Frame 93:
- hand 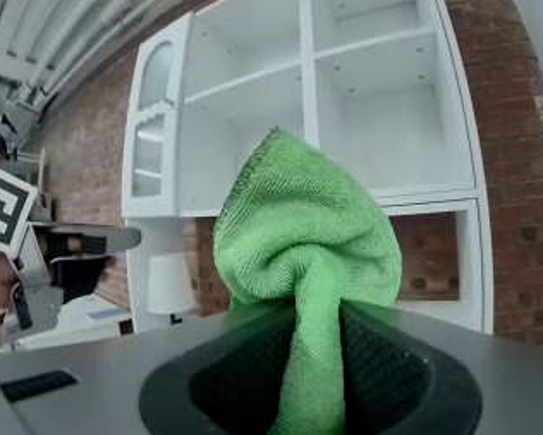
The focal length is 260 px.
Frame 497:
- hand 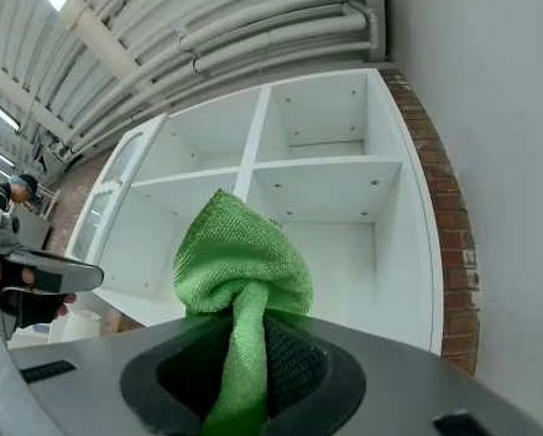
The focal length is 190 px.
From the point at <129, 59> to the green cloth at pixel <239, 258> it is 207.5 centimetres.
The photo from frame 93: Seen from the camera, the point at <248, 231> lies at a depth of 10.7 centimetres.
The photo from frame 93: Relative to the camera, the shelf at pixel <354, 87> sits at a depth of 60.1 centimetres.
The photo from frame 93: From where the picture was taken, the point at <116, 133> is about 159.0 centimetres away.
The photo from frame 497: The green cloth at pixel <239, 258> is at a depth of 9.5 centimetres.
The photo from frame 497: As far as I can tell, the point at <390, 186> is 33.2 centimetres from the camera.
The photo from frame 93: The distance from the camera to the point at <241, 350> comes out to 7.8 centimetres.
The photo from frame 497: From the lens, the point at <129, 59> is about 105.7 centimetres away.
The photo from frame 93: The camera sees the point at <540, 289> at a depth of 47.6 centimetres.
